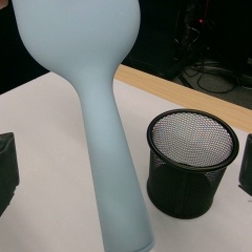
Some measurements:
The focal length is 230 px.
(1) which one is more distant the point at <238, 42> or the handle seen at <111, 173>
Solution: The point at <238, 42>, I'd say.
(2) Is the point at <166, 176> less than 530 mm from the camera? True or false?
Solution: True.
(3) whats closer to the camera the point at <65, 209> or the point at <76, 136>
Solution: Going with the point at <65, 209>.
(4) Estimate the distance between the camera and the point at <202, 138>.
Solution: About 283 mm from the camera.
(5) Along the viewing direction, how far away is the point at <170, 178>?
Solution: The camera is 234 mm from the point at <170, 178>.
